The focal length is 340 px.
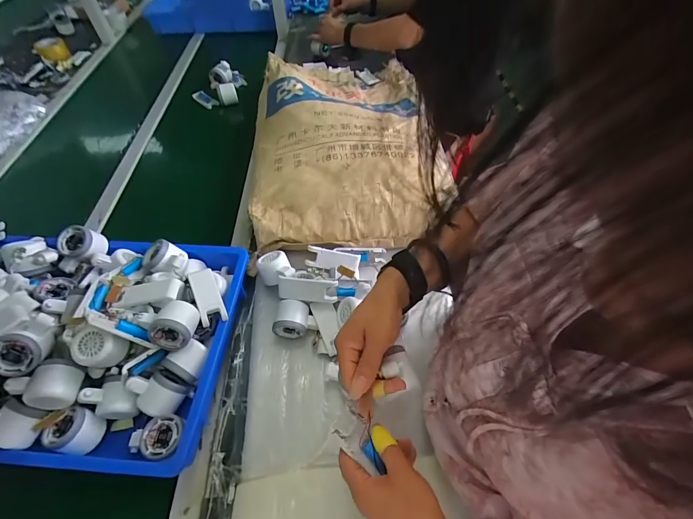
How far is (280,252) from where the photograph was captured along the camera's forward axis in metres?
0.634

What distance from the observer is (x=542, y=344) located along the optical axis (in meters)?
0.252

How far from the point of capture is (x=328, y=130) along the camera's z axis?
29.51 inches

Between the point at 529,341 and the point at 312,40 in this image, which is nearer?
the point at 529,341

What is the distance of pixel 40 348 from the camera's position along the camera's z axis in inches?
18.57

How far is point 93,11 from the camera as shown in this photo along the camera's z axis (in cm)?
128.2

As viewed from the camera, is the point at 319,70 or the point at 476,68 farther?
the point at 476,68

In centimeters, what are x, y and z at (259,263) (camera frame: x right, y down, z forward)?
(-15.8, 0.8, 62.8)

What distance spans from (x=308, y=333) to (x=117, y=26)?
151.1 centimetres

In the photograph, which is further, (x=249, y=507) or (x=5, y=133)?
(x=5, y=133)

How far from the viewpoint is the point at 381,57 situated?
1.127 meters

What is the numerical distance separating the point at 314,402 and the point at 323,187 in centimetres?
39.2

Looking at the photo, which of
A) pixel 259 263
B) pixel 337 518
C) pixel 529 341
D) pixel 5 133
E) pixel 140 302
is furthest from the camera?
pixel 5 133

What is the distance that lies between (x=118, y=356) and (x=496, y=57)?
1526 mm

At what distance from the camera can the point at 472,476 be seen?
0.377m

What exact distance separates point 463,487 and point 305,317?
33.9cm

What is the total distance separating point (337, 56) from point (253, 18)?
0.402 meters

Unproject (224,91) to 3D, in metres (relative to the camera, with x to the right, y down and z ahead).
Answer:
(-0.352, -0.484, 0.991)

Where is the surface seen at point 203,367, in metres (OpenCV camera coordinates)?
(-0.220, 0.166, 0.529)

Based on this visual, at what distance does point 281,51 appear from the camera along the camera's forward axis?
1.481m

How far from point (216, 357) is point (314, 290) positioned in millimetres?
186

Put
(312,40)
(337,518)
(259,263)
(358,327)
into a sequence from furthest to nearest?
1. (312,40)
2. (259,263)
3. (337,518)
4. (358,327)

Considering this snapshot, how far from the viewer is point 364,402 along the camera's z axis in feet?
1.097
